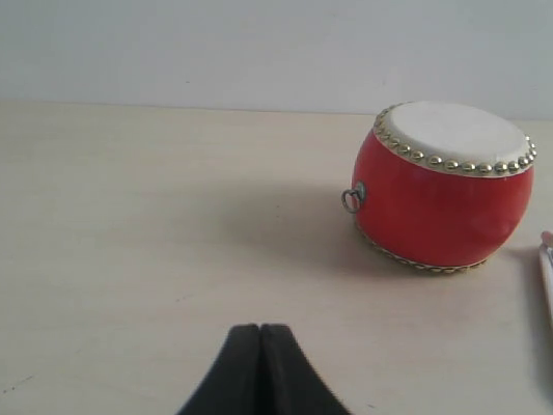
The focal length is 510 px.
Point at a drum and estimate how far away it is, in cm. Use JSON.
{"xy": [437, 196], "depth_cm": 37.1}
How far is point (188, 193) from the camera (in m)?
0.494
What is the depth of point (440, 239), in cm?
38.8
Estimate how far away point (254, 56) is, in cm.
62.7
